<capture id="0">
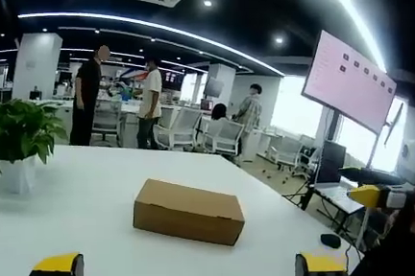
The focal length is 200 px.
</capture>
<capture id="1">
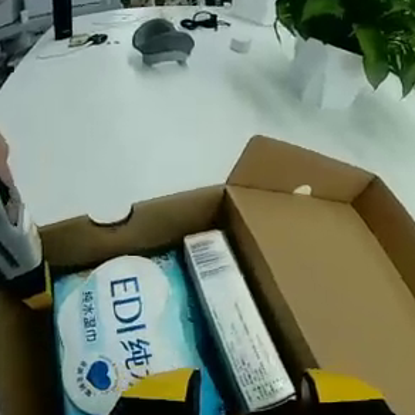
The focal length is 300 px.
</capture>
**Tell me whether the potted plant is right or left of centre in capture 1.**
right

